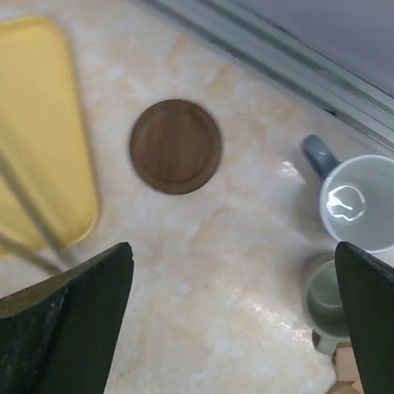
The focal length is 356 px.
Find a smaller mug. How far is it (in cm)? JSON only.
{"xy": [329, 304], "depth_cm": 32.1}
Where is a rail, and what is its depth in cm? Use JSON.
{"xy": [387, 107], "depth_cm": 36.4}
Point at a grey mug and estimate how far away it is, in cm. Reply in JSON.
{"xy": [371, 203], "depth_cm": 32.0}
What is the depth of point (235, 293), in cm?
33.7
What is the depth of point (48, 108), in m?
0.34
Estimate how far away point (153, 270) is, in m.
0.34
